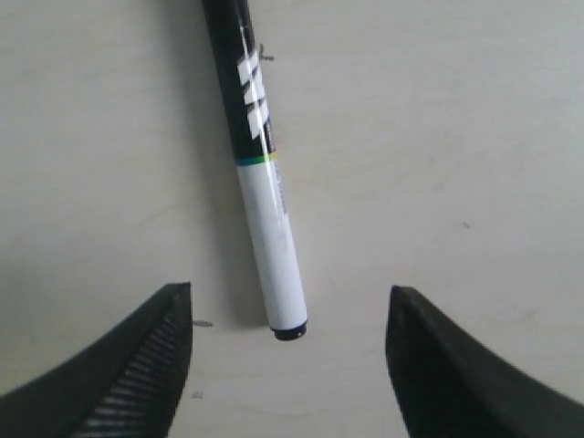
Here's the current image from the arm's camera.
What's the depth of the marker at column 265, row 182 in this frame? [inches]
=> roughly 6.1 inches
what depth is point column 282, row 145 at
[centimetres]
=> roughly 16.6 centimetres
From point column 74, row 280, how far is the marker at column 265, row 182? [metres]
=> roughly 0.082 metres
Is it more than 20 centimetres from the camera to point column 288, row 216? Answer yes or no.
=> no
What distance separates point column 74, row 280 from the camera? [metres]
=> roughly 0.169 metres
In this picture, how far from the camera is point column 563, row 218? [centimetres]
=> roughly 18.4 centimetres
